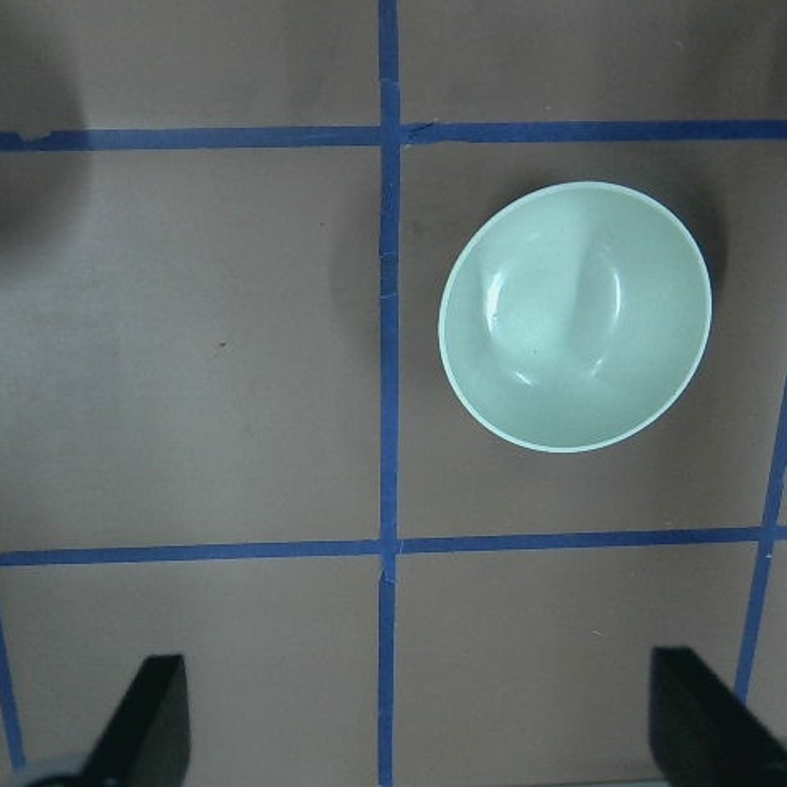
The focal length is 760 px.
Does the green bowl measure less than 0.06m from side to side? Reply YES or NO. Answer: NO
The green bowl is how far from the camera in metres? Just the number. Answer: 0.426
